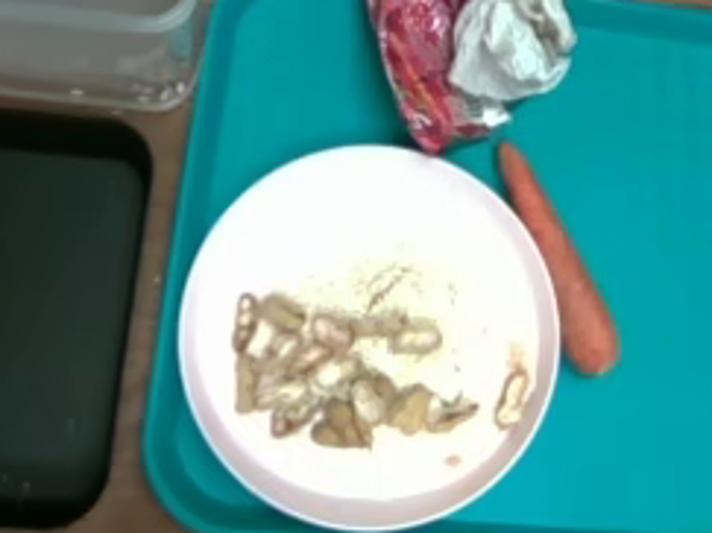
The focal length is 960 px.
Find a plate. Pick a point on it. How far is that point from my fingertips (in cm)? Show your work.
Where the fingertips would meet: pixel (433, 489), depth ≈ 9.5 cm
Plate: pixel (364, 209), depth ≈ 49.2 cm
Ahead = object depth - fingertip depth = 49.2 - 9.5 = 39.7 cm
Right of the fingertips ≈ -3.9 cm
Down from the fingertips ≈ -0.5 cm
Straight-line distance = √(ahead² + right² + down²) = √(39.7² + (-3.9)² + (-0.5)²) = 39.9 cm
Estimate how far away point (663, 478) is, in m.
0.489
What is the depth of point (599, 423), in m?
0.492
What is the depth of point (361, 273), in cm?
48.4
